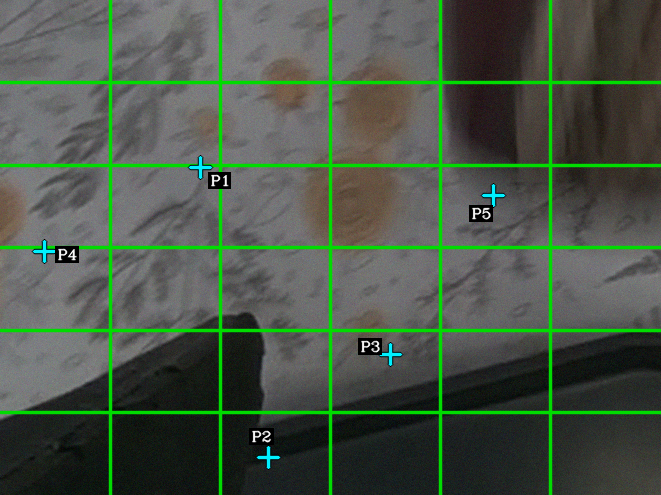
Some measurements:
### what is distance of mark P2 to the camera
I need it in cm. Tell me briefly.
Depth: 43.5 centimeters.

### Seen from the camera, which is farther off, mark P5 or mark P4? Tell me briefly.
Mark P4, by depth.

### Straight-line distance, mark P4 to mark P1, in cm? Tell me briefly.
Just about 7.8 centimeters.

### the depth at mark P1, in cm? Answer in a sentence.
I'd say 44.9 centimeters.

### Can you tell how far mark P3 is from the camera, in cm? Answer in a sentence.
It's about 41.8 centimeters away.

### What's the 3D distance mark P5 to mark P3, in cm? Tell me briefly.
Around 7.5 centimeters, point to point.

